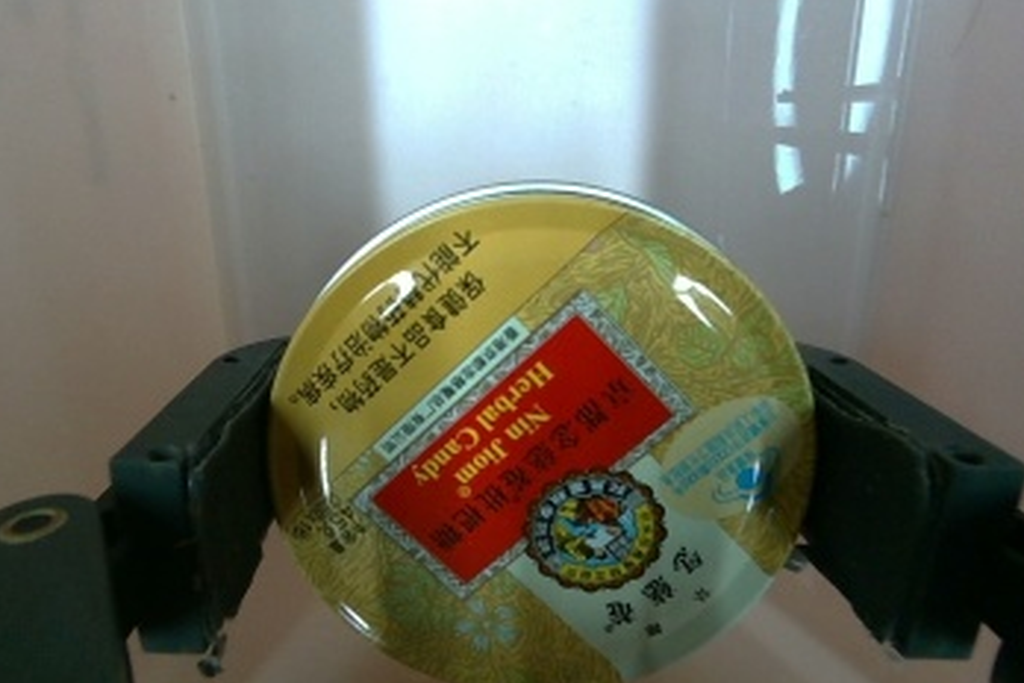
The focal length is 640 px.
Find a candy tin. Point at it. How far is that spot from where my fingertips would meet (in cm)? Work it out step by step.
Where the fingertips would meet: pixel (517, 371), depth ≈ 11.2 cm
Candy tin: pixel (542, 404), depth ≈ 7.1 cm
Forward = object depth - fingertip depth = 7.1 - 11.2 = -4.1 cm
Right of the fingertips ≈ 0.0 cm
Down from the fingertips ≈ 0.1 cm
Total distance = √(forward² + right² + down²) = √((-4.1)² + 0.0² + 0.1²) = 4.1 cm
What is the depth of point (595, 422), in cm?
7.1
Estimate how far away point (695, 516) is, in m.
0.074
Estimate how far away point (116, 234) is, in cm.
13.8
